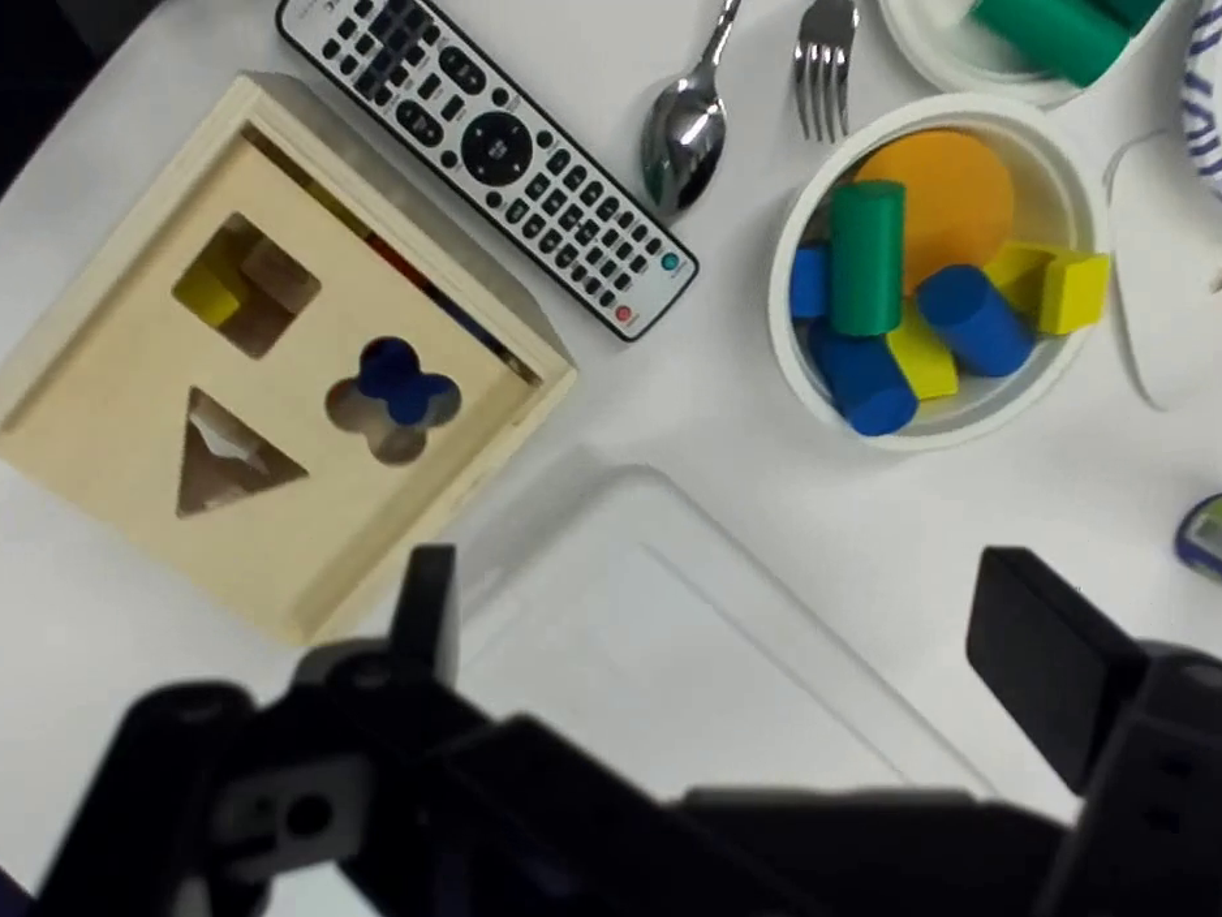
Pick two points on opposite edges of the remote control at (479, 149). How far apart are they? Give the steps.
Actual size ≈ 4.8 cm
Endpoints: (450, 183), (528, 95)
Size in the image = √((528 - 450)² + (183 - 95)²) = 118 px
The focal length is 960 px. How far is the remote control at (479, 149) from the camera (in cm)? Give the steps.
Depth = focal length × actual size / size in the image = 960 × 4.8 / 118 = 39.1 cm
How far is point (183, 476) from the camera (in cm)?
35.2
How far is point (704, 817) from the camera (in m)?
0.093
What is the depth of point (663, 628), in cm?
40.5
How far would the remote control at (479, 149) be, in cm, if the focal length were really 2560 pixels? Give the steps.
Depth = focal length × actual size / size in the image = 2560 × 4.8 / 118 = 104.1 cm
